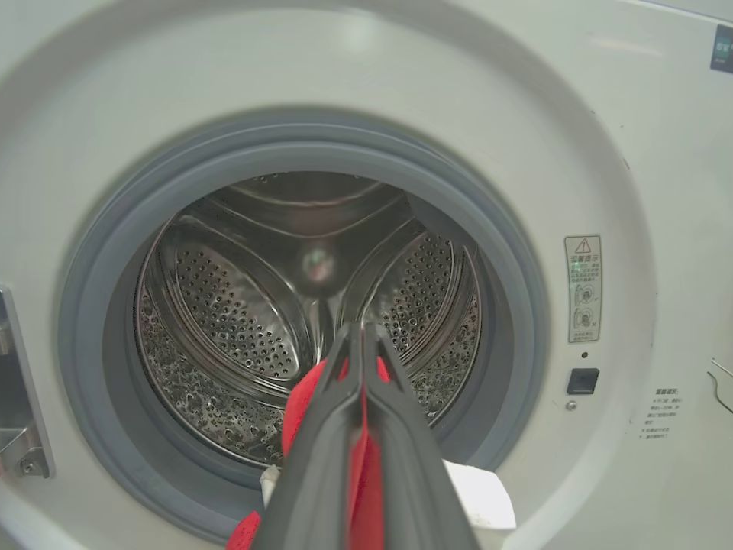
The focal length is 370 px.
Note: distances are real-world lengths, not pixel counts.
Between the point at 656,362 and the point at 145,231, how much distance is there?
0.337 metres

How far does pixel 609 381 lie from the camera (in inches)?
10.45

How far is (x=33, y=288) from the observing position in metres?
0.192

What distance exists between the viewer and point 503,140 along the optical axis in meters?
0.213

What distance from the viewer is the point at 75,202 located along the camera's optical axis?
18.5 centimetres

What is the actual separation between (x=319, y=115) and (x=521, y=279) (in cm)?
15.8

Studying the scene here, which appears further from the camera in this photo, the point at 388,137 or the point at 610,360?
the point at 610,360

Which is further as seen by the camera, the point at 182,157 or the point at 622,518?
the point at 622,518

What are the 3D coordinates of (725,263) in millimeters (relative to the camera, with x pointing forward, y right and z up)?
(245, 237, 8)

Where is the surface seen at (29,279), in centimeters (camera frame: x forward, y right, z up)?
(19.1, -18.0, -0.2)

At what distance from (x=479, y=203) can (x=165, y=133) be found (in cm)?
17.2

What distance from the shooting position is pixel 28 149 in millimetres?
175

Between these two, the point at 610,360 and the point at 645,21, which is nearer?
the point at 645,21

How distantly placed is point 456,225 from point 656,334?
0.161 metres

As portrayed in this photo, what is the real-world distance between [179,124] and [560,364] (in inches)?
11.09

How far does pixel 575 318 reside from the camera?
0.848 feet

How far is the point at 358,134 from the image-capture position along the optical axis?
0.199 metres

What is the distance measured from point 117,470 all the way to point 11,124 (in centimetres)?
20.9

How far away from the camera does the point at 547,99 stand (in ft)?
0.661

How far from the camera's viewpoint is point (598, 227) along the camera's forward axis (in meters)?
0.238

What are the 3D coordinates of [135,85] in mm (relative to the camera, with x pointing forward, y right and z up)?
(174, -109, 89)
